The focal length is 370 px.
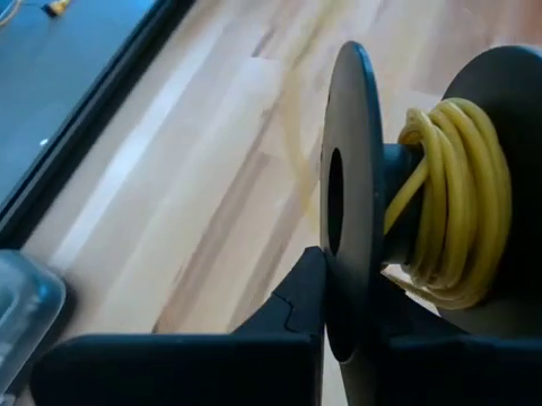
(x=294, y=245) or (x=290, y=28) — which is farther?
(x=290, y=28)

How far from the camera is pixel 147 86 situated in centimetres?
33.0

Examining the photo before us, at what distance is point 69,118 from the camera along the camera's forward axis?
1.012ft

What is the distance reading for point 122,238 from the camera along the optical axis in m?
0.259

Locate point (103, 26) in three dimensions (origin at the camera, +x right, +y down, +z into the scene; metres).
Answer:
(-0.928, -0.979, 2.054)

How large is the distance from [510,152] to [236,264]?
16.8cm

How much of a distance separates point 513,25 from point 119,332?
33.2 centimetres

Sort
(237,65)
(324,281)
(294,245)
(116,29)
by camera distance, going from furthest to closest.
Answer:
(116,29), (237,65), (294,245), (324,281)

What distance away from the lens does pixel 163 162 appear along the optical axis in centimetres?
28.1

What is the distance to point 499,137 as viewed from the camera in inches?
3.46

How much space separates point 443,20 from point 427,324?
0.278m

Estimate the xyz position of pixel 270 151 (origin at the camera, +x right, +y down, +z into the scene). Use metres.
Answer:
(0.000, -0.036, 0.256)

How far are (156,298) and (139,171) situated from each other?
10.4 centimetres

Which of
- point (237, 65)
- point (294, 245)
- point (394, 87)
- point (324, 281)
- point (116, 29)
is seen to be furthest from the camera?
point (116, 29)

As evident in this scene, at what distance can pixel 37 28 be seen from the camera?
226.6cm

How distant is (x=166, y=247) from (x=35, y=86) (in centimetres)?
216.1

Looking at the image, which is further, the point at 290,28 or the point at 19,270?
the point at 290,28

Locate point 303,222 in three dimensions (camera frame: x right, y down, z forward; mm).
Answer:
(20, 12, 224)

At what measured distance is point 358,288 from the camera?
74mm

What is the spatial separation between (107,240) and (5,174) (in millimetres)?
1780

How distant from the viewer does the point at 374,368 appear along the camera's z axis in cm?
6.1

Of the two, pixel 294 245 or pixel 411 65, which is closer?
pixel 294 245

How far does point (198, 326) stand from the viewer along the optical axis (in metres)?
0.213
